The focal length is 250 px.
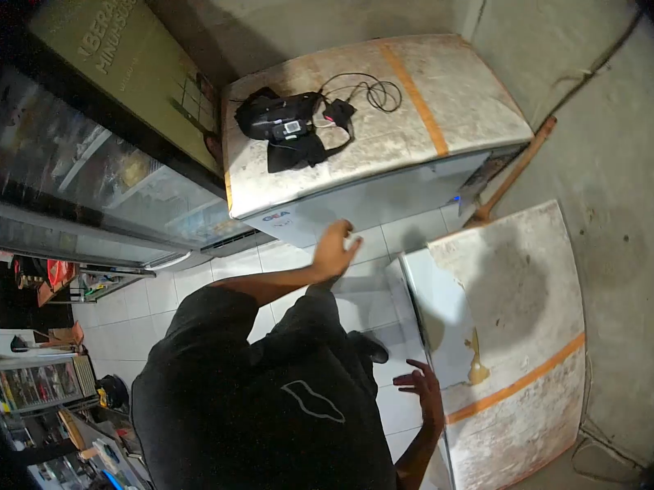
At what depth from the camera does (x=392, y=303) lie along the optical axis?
4.766 feet

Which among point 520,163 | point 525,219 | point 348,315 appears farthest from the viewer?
point 348,315

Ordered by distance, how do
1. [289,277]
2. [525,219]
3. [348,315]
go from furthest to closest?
[348,315] → [525,219] → [289,277]

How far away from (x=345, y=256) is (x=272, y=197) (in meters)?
0.330

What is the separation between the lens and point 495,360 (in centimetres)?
56.1

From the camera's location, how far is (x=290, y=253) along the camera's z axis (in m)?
1.556

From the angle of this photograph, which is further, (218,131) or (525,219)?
(218,131)

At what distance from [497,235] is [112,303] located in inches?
121.38

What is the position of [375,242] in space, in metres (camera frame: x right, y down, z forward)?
(0.288, -0.015, 1.484)

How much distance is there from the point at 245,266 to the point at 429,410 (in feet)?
4.485

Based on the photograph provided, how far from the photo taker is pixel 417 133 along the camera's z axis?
0.673 m

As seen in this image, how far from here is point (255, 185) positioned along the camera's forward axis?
29.68 inches

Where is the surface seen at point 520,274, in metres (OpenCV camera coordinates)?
(0.570, 0.087, 0.577)

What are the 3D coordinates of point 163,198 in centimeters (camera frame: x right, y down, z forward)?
(-73.8, -21.0, 94.2)

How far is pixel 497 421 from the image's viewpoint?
0.517 meters

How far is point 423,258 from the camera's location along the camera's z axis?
2.084ft

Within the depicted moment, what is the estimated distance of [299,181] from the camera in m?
0.724

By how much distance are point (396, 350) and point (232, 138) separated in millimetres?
1450

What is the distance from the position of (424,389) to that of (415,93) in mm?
870

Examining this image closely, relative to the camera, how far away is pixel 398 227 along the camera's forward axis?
149.9 centimetres

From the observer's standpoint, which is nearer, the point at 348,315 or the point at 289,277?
the point at 289,277

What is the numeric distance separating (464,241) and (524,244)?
21.6cm

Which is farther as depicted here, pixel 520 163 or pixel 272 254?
pixel 272 254
